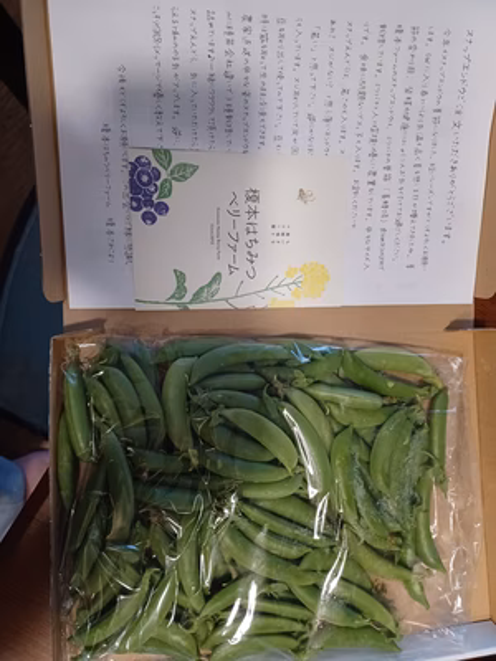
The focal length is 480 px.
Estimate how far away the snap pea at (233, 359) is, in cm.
35.8
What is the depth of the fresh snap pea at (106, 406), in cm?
33.4
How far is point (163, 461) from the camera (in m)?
0.315
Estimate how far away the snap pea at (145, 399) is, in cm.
31.9
